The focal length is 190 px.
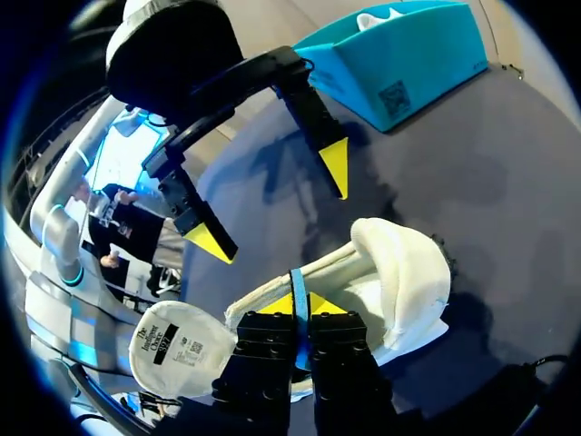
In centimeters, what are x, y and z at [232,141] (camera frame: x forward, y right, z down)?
(71.6, -29.5, -34.6)

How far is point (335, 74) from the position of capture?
20.5 centimetres

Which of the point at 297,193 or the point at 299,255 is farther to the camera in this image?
the point at 297,193

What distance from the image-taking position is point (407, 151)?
0.651 ft

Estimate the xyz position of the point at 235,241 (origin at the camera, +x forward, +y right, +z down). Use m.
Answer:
(0.358, -0.132, 0.035)

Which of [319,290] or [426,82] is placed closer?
[319,290]

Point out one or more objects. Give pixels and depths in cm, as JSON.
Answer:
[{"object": "thin blue strip", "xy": [296, 283], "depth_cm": 11.1}]

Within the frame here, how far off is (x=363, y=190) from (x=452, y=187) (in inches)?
4.20

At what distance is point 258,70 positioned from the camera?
0.281 feet

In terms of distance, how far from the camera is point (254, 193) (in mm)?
387

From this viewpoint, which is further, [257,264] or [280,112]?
[280,112]

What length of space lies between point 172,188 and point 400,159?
234 millimetres

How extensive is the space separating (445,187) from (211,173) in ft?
2.65

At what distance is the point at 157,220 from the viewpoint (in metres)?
1.21

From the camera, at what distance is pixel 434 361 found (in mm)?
99

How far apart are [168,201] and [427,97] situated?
12.79 inches

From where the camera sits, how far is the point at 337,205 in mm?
236

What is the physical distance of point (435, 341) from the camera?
0.11 metres
